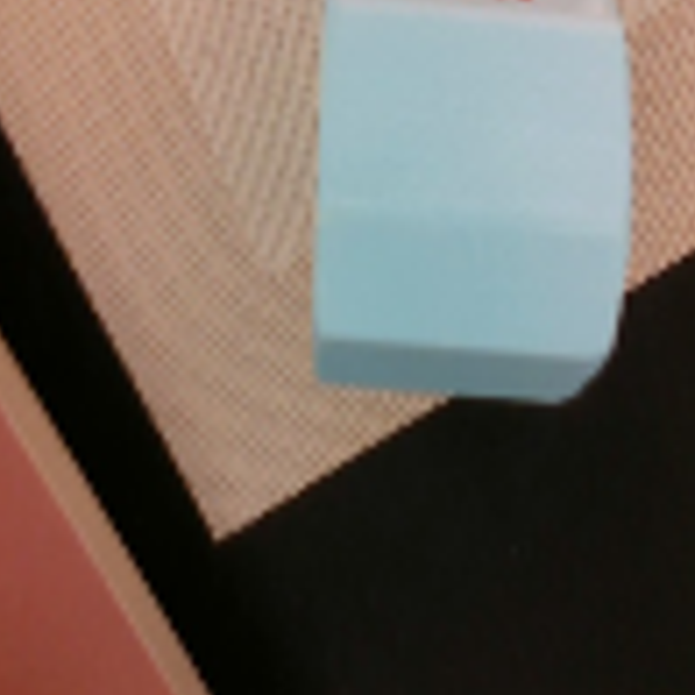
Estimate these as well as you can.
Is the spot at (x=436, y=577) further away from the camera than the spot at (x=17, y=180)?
Yes

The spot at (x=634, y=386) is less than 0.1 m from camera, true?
No

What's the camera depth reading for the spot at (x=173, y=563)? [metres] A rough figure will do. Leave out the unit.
0.23

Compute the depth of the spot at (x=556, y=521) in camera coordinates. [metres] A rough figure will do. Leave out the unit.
0.22

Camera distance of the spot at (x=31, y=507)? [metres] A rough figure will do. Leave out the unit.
0.19

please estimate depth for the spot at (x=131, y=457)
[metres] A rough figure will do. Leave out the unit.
0.22

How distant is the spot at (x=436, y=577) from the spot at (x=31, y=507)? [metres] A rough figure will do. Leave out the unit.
0.10

